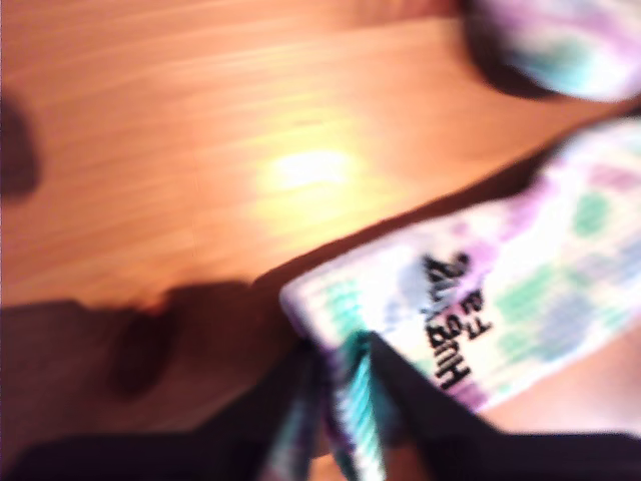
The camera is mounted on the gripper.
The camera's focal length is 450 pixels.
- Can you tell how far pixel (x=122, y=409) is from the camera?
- 12.8 cm
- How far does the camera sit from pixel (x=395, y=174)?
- 14.0 cm
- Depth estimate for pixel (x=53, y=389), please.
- 12.1 cm
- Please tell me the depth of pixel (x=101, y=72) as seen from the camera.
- 11.0 cm
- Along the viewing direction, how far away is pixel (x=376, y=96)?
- 13.2 cm
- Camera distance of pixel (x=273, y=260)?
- 13.3 cm
